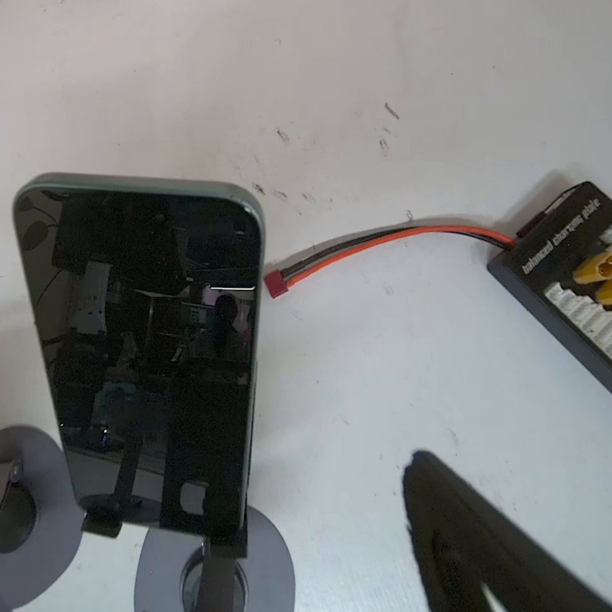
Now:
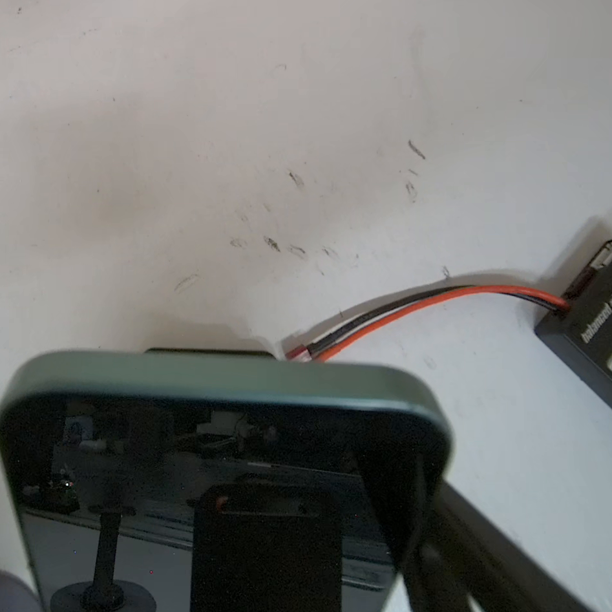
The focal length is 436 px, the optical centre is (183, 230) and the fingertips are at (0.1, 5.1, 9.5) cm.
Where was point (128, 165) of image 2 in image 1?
[144, 124]
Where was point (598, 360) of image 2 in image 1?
[536, 289]
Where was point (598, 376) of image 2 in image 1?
[537, 304]
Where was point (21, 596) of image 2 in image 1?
[50, 448]
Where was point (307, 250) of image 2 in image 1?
[288, 194]
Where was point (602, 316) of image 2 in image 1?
[543, 251]
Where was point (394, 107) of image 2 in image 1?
[374, 76]
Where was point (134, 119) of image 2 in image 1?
[151, 86]
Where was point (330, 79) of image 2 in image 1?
[319, 52]
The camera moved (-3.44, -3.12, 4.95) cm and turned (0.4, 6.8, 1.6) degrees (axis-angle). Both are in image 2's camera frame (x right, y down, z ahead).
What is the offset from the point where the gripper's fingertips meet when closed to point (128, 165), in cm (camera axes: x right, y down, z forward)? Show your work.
Match in image 1: (144, 124)
Lens distortion: small
Corrected for the turn = (144, 124) rotated by (-0.4, -6.8, -1.6) degrees = (88, 127)
Disparity in x = 88 − 128 = -40 px
Pixels from centre = 88 − 183 = -95 px
Depth = (focal length × move right − pixels from centre × move ahead) / disparity = (436 × (-3.44) − (-95) × 4.95) / (-40) = (-1499.84 − (-470.25)) / (-40) = -1029.59 / (-40) = 25.7 cm
Right of the camera ≈ -3.3 cm
Down from the camera ≈ -3.6 cm
From the fingertips = (right, down, depth) − fingertips = (-3.3, -3.6, 25.7) − (0.1, 5.1, 9.5) = (-3.4, -8.7, 16.2) cm
Between the fingers? no
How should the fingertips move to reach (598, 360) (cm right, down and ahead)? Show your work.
Match in image 1: (536, 289)
Lens distortion: small
Corrected for the turn = (536, 289) rotated by (-0.4, -6.8, -1.6) degrees = (459, 279)
Disparity in x = 459 − 598 = -139 px
Pixels from centre = 459 − 183 = 276 px
Depth = (focal length × move right − pixels from centre × move ahead) / disparity = (436 × (-3.44) − 276 × 4.95) / (-139) = (-1499.84 − 1366.2) / (-139) = -2866.04 / (-139) = 20.6 cm
Right of the camera ≈ 19.7 cm
Down from the camera ≈ 5.8 cm
From the fingertips = (right, down, depth) − fingertips = (19.7, 5.8, 20.6) − (0.1, 5.1, 9.5) = (19.6, 0.7, 11.1) cm
Between the fingers? no
